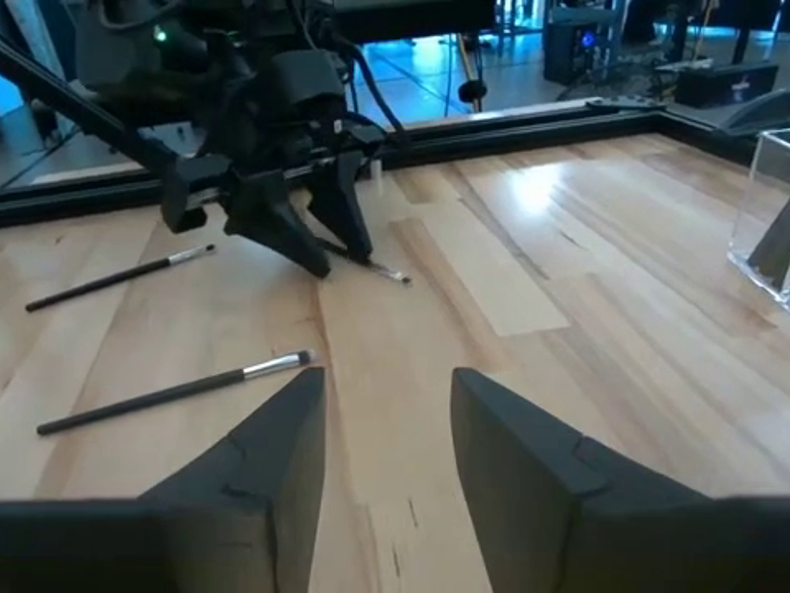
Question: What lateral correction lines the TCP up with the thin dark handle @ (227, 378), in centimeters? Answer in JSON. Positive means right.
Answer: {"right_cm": -7.2}

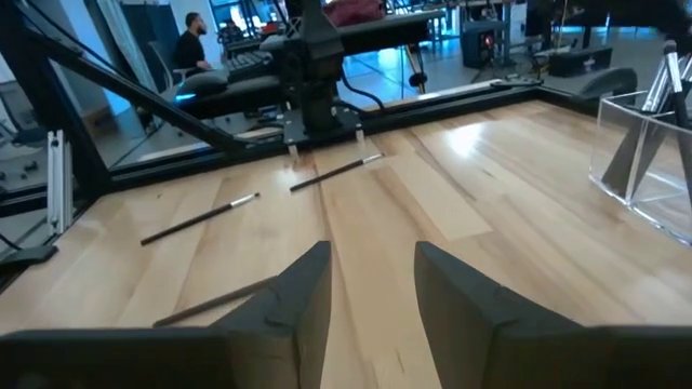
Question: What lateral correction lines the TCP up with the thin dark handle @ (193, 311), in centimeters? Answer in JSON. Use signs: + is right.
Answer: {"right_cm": -12.8}

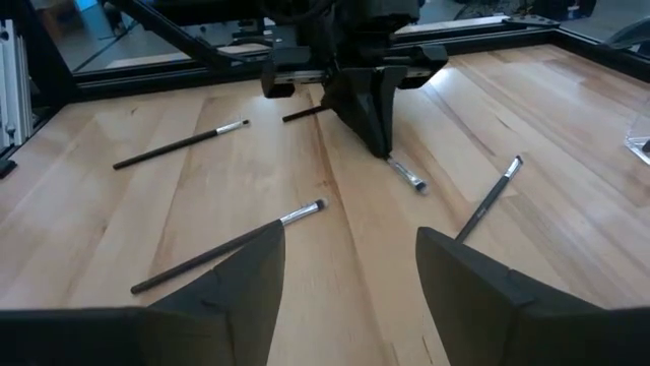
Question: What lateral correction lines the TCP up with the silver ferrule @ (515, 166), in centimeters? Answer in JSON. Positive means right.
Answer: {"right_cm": 15.1}

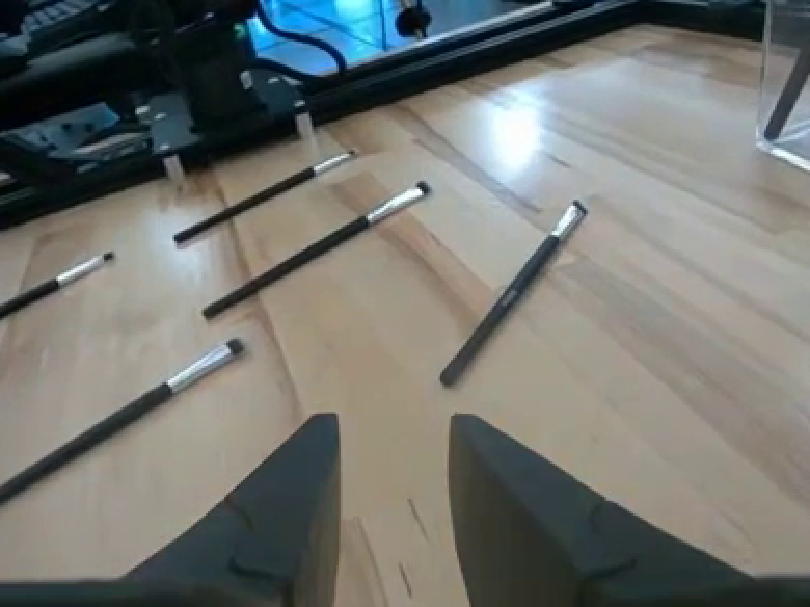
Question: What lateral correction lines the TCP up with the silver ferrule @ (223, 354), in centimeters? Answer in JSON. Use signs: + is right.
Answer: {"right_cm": -5.9}

